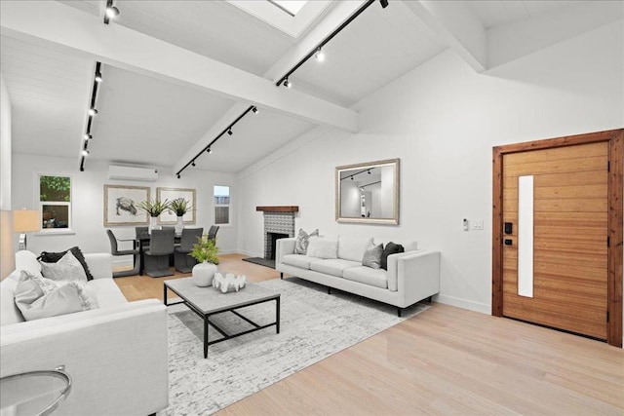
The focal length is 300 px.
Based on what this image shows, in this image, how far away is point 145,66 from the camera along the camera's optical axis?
303 centimetres

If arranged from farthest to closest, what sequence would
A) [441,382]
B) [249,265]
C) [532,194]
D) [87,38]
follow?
[249,265], [532,194], [87,38], [441,382]

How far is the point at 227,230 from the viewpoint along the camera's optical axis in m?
8.72

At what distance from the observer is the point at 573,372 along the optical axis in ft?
7.82

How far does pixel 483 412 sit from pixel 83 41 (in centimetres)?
434

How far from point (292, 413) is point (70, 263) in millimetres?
2873

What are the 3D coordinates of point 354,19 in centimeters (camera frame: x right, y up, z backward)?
(48, 214, -338)

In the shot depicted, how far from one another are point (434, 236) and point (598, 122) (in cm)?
210

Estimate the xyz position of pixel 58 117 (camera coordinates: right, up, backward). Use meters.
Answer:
(-4.00, 1.44, -4.70)

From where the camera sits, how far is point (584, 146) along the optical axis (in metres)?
3.05

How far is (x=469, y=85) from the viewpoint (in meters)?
3.87

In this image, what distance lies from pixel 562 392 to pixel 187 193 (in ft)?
26.0

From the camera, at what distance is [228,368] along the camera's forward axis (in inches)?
94.0

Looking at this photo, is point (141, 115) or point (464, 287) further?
point (141, 115)

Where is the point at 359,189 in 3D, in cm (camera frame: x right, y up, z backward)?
(83, 33, -521)

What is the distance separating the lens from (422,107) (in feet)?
14.3

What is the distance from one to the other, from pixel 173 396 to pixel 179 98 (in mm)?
4140

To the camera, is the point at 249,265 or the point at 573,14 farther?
the point at 249,265

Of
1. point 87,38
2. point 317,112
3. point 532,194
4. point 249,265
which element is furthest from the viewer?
point 249,265

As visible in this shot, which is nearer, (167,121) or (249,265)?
(167,121)

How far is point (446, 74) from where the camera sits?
4.09 metres

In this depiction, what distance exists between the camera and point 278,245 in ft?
18.0

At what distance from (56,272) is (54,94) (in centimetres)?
266
